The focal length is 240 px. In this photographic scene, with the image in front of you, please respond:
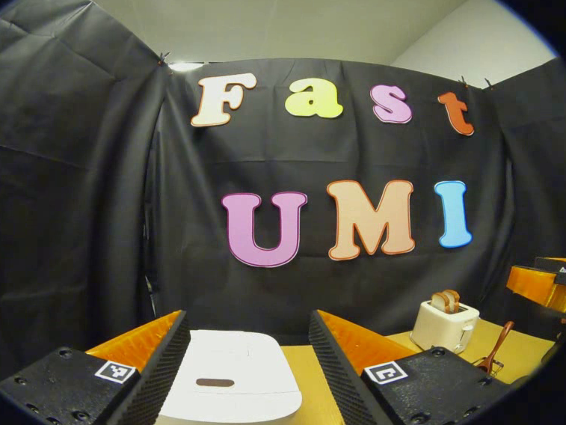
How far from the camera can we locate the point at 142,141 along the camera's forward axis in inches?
30.34

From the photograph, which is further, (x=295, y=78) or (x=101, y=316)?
(x=295, y=78)

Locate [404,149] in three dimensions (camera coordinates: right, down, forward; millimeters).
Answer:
(476, -267, 807)

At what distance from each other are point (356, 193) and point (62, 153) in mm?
915

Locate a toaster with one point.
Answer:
[443,324]

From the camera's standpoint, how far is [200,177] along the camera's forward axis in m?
0.858

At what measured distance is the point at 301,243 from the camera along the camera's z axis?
2.636 feet

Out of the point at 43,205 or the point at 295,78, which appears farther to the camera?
the point at 295,78

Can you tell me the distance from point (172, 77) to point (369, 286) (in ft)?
4.570

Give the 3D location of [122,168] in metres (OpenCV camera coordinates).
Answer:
(-0.558, -0.176, 0.689)

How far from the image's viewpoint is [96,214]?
568mm

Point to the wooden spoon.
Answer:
(504, 334)

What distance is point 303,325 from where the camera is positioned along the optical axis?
78.3 centimetres

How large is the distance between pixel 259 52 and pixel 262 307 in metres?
1.415

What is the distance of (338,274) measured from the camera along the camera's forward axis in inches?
31.05

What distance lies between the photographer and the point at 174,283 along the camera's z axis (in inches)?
30.92

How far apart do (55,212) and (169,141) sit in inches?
22.53

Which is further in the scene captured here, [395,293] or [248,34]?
[248,34]

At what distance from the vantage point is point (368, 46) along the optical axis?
1.119 m
